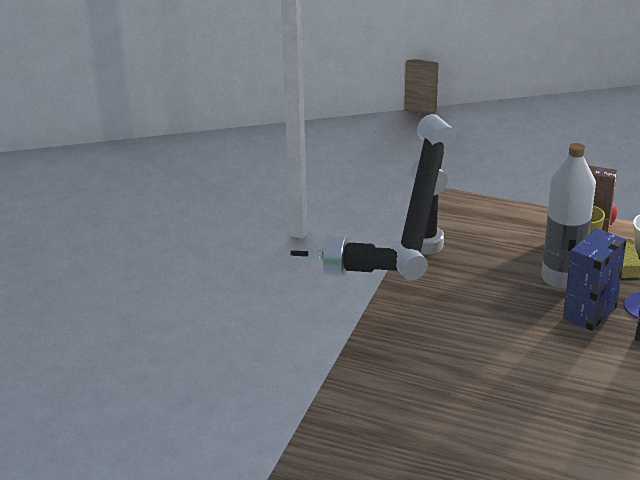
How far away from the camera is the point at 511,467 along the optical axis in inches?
83.20

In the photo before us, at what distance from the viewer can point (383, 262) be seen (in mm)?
2453

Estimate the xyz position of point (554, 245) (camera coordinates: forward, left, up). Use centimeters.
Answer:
(249.6, -47.6, -1.1)

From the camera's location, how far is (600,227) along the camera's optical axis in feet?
8.411

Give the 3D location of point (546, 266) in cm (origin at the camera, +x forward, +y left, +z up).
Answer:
(254.1, -46.8, -5.5)

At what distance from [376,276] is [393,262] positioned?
68.56 inches

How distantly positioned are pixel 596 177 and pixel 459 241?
326mm

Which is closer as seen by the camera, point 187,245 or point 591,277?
point 591,277

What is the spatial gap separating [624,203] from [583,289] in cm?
225.3

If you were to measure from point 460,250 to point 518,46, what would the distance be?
8.687ft

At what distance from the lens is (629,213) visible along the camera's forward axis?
14.718ft

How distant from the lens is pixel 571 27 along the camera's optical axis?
16.801 feet

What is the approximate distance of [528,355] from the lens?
7.753 feet

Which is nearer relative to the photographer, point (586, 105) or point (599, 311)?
point (599, 311)

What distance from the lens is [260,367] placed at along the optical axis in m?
3.797

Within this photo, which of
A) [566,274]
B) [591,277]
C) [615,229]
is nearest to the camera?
[591,277]

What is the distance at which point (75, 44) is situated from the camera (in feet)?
15.603
